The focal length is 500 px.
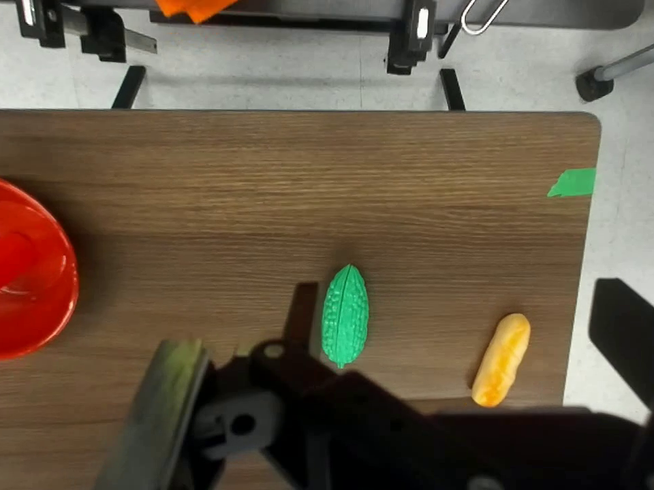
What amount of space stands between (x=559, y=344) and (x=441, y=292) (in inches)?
5.30

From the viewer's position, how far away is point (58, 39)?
373 millimetres

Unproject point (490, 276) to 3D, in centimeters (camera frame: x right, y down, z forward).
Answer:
(15.6, 3.0, 46.3)

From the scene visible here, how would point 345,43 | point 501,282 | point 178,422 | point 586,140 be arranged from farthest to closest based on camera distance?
1. point 345,43
2. point 501,282
3. point 586,140
4. point 178,422

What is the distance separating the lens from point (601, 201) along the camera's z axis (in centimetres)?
109.9

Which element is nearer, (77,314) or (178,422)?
(178,422)

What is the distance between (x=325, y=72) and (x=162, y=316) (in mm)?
717

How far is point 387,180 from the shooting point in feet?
1.444

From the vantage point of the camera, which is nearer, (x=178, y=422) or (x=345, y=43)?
(x=178, y=422)

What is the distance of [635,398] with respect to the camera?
1259 mm

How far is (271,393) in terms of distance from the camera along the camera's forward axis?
0.350ft

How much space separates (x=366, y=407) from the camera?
0.289 ft

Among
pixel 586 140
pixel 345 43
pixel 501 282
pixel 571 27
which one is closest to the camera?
pixel 571 27

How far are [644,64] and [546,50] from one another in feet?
0.630

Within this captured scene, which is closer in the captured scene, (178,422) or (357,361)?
(178,422)

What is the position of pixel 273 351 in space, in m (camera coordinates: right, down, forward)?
(-0.012, 0.024, 0.114)

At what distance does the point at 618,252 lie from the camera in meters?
1.135

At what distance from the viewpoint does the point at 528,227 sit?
1.468 feet

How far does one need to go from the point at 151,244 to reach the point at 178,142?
0.315 feet

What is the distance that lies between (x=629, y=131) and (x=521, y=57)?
0.973ft

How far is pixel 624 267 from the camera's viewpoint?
114.5 cm

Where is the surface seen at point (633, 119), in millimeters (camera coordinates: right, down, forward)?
(672, -277, 1044)

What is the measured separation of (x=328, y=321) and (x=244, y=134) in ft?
0.583
